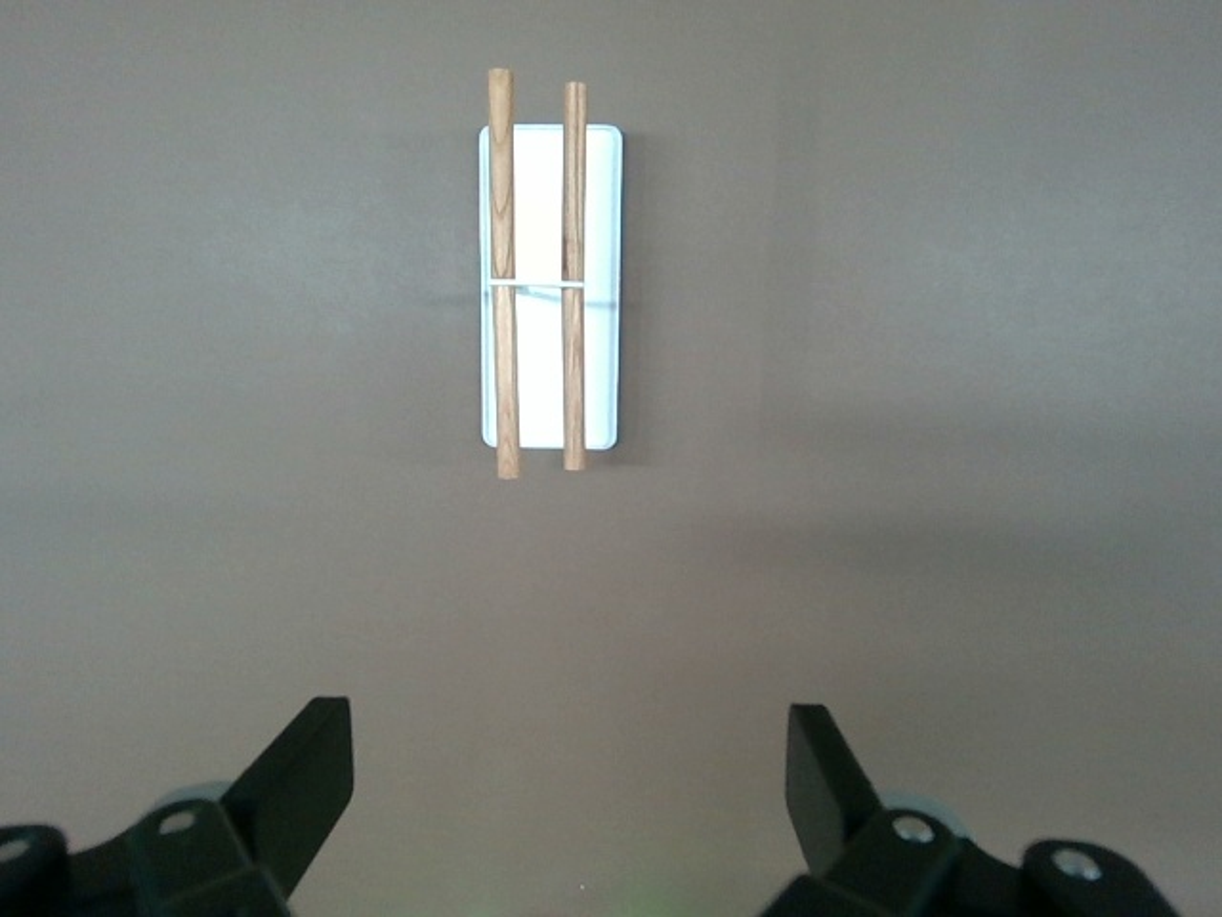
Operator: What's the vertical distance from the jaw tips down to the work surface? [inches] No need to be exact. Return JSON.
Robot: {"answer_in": 17}
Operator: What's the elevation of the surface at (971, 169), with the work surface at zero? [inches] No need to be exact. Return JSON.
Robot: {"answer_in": 0}
